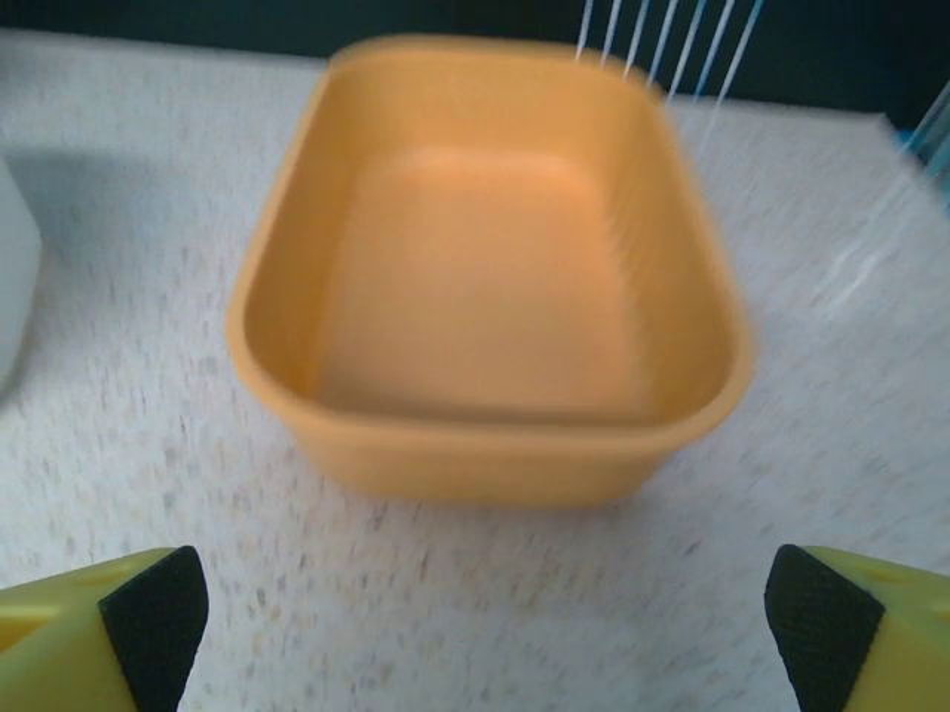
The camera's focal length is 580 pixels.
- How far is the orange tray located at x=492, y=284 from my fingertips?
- 20.3 cm
